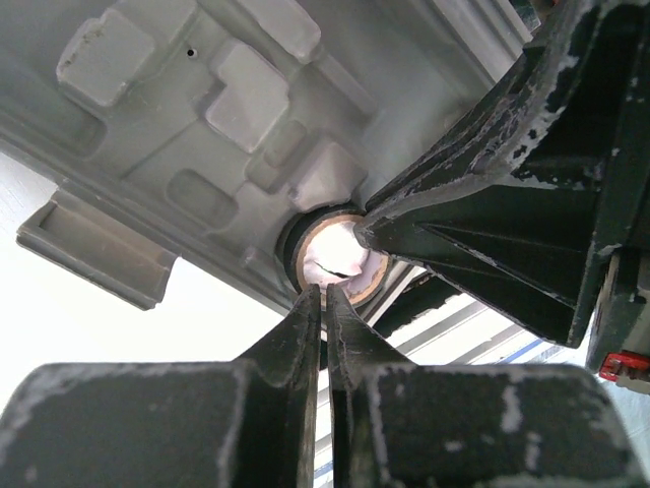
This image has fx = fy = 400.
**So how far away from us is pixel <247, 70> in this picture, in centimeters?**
13.0 centimeters

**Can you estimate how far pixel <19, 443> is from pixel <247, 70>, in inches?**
4.9 inches

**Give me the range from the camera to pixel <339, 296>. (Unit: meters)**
0.130 meters

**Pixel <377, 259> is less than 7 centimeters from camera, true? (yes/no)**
no

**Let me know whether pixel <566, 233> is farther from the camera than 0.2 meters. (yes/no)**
no

